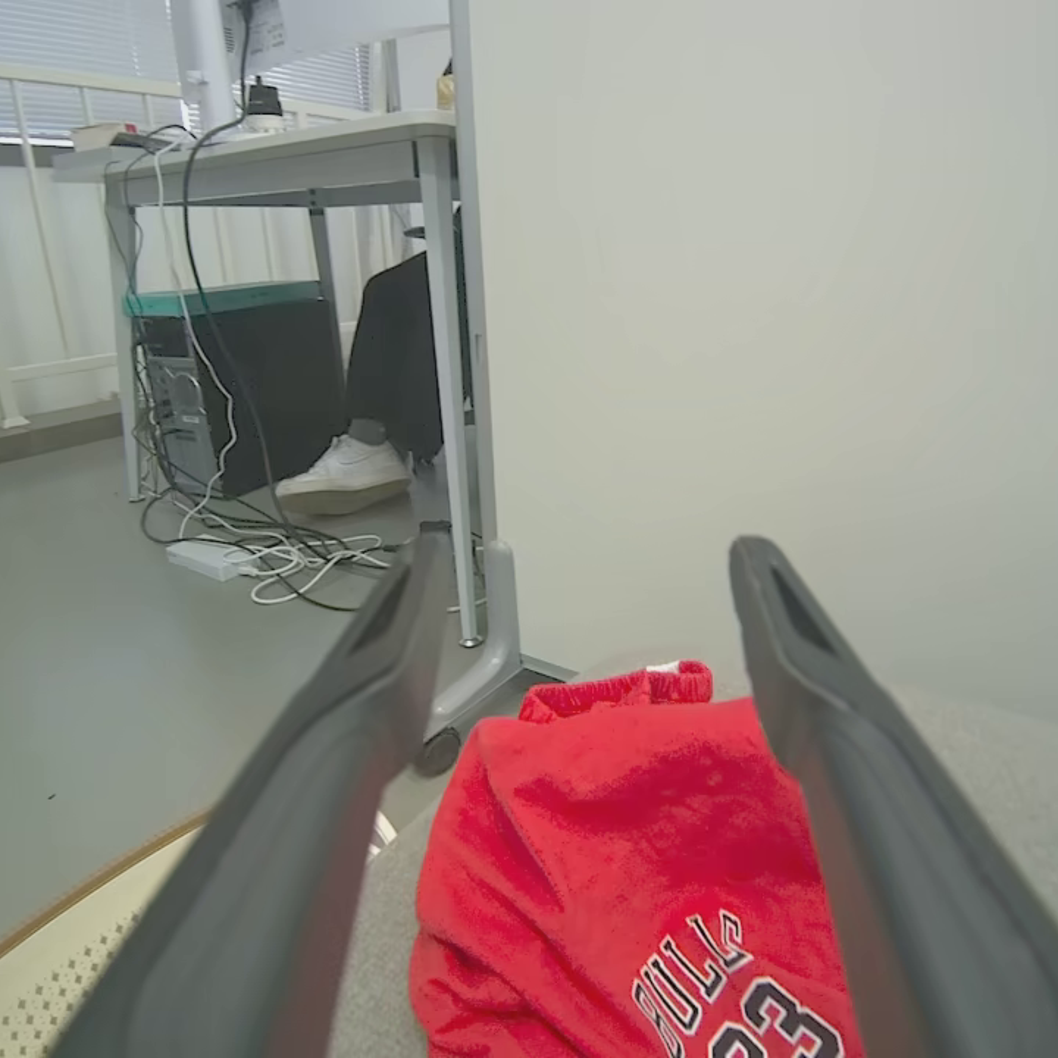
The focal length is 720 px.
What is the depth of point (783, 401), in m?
0.696
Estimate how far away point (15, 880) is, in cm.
73.4
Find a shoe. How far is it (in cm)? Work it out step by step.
Position in the image: (353, 479)
Edges: (278, 502), (395, 454)
Span in pixels = sqrt((395 - 278)**2 + (502 - 454)**2) = 126 px
Real span ~ 26.6 cm
Depth = focal length * real span / span in pixels = 720 * 26.6 / 126 = 152.0 cm
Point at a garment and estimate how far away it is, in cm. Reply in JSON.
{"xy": [620, 898], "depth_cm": 25.2}
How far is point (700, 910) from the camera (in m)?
0.254
